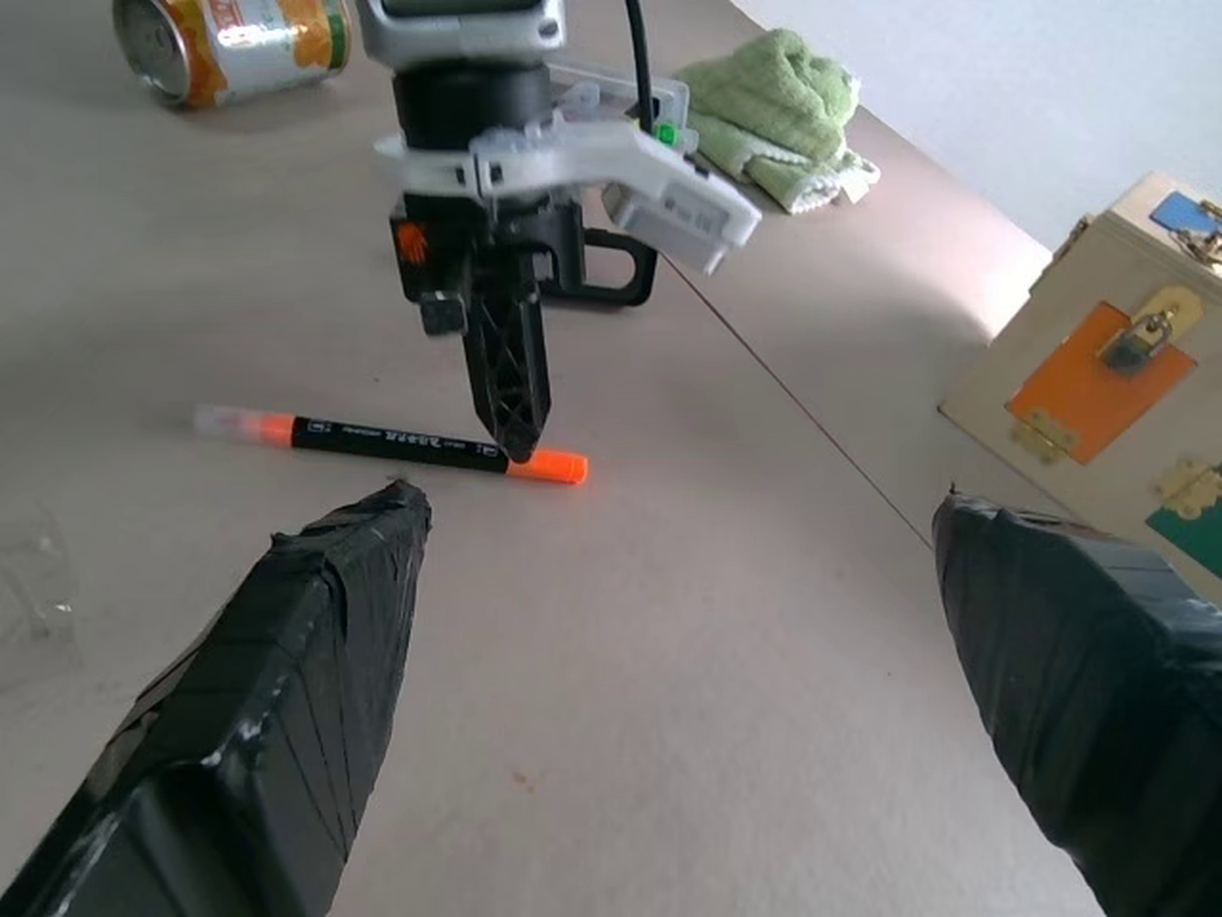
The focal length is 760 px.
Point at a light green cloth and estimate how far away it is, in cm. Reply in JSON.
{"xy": [774, 104], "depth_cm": 48.9}
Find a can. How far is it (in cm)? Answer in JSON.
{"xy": [205, 52], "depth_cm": 34.8}
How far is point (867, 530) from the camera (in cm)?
31.7
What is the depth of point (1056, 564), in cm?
7.2
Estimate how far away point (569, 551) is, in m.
0.26
